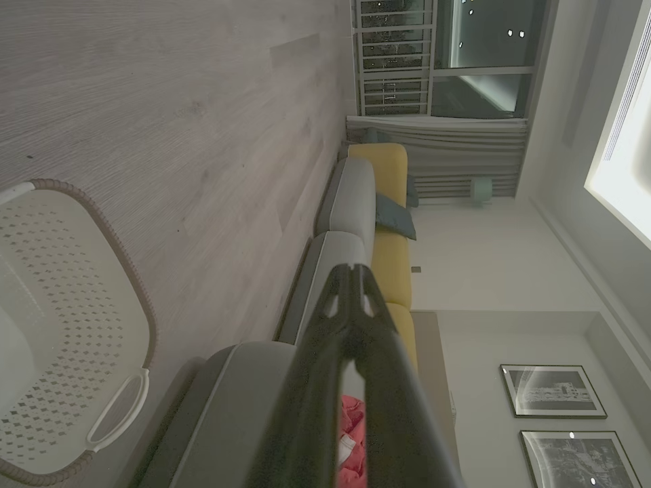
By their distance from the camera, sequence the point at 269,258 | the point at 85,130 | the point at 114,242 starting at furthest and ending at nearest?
the point at 269,258 > the point at 85,130 > the point at 114,242

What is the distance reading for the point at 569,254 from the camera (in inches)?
128.26

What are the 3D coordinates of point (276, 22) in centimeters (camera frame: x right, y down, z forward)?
(-22.9, -103.0, 151.2)

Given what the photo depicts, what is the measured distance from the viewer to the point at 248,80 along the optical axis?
3.999 ft

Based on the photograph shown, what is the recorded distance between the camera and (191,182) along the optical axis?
0.887 meters

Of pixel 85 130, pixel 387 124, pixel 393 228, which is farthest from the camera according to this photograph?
pixel 387 124

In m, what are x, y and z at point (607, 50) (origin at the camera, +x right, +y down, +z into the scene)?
(2.816, -1.949, 2.891)

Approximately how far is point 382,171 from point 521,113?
2.282 metres

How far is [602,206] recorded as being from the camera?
3.014 metres

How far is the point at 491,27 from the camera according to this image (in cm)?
355.6

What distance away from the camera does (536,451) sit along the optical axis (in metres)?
2.133

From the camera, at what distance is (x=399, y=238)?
119.98 inches

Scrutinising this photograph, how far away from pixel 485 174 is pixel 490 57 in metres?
1.416

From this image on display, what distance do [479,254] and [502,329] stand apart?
0.852 meters

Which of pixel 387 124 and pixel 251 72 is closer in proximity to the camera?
pixel 251 72

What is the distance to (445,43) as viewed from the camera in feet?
12.209

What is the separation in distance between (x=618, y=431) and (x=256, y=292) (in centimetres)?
276.2

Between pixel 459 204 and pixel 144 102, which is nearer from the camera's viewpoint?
pixel 144 102

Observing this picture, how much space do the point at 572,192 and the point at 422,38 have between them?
2.492 m

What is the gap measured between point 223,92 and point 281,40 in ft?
2.446

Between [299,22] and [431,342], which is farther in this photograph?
[431,342]

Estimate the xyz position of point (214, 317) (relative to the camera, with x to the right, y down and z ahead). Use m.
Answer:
(-0.319, 0.212, 0.999)

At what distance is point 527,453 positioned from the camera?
213.5 cm
